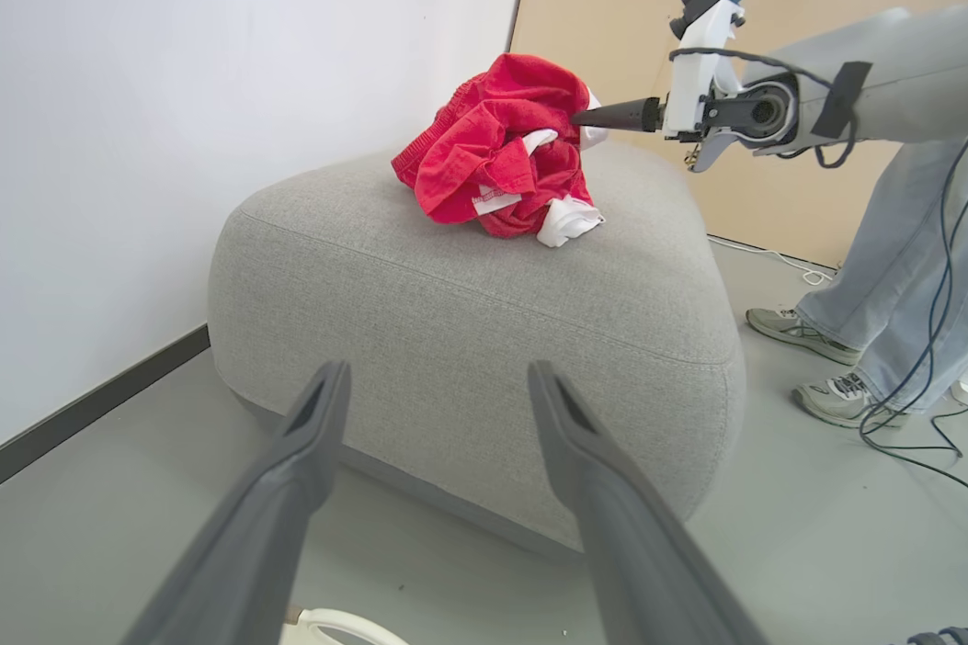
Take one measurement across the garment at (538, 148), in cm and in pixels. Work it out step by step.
True size ≈ 17.7 cm
Edge pixels: (441, 223), (597, 103)
Size in the image = √((597 - 441)² + (223 - 103)²) = 197 px
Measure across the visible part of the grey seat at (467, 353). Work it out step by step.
True size ≈ 51.4 cm
Edge pixels: (217, 366), (738, 341)
Size in the image = √((738 - 217)² + (366 - 341)²) = 522 px
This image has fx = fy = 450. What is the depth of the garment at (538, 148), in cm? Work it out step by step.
Depth = focal length · true size / size in the image = 450 · 17.7 / 197 = 40.4 cm
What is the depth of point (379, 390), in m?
0.416
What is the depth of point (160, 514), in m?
0.484
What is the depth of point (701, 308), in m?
0.380
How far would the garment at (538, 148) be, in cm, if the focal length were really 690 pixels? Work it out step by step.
Depth = focal length · true size / size in the image = 690 · 17.7 / 197 = 62.0 cm
